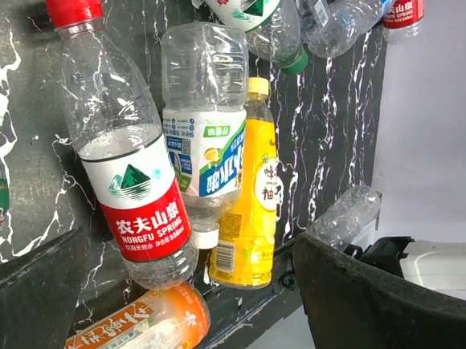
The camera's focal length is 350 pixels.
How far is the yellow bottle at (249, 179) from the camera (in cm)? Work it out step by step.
Physical size ≈ 21.4 cm
Edge pixels: (239, 288), (259, 78)
Size in pixels = √((259 - 239)² + (288 - 78)²) = 211 px
Depth = focal length × physical size / size in pixels = 350 × 21.4 / 211 = 35.5 cm
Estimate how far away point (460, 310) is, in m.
0.062
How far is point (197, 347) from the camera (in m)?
0.425
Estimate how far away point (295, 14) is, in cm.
34.2
